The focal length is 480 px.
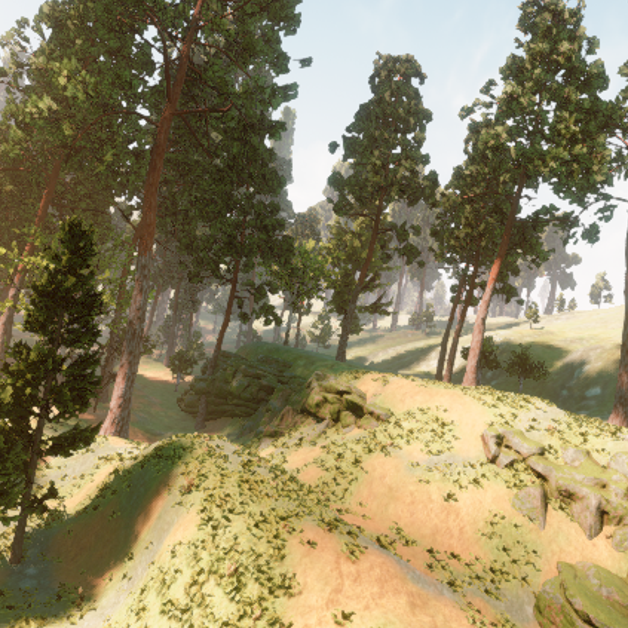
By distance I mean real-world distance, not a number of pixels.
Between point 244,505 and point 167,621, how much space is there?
189 inches

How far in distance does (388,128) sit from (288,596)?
41.7m

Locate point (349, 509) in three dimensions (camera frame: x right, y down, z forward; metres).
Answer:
(1.80, 9.86, 25.40)

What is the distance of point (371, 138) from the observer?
42308mm

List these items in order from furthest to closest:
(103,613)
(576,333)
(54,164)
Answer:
(576,333)
(54,164)
(103,613)

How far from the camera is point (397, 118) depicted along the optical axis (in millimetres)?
41705

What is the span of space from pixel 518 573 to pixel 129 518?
18.4m

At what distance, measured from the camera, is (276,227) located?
42200 millimetres

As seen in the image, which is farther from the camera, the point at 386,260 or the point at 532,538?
the point at 386,260

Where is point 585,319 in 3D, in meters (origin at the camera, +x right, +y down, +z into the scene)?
(36.77, 0.47, 65.27)

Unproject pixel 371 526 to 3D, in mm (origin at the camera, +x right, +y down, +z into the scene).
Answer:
(2785, 10132, 24165)

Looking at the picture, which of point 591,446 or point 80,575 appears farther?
point 591,446

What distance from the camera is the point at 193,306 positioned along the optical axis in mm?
66379

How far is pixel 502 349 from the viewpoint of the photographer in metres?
53.3

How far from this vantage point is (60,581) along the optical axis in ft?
74.6

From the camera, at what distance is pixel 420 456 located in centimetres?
2753

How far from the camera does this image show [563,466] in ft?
85.6

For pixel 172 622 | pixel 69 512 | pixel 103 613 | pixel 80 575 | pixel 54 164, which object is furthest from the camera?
pixel 54 164

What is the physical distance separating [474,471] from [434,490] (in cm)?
270

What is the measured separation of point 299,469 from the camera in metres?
28.6

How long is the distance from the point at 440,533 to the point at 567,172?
77.0 feet

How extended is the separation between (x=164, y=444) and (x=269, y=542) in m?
9.83

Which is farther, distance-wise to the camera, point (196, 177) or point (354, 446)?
point (196, 177)
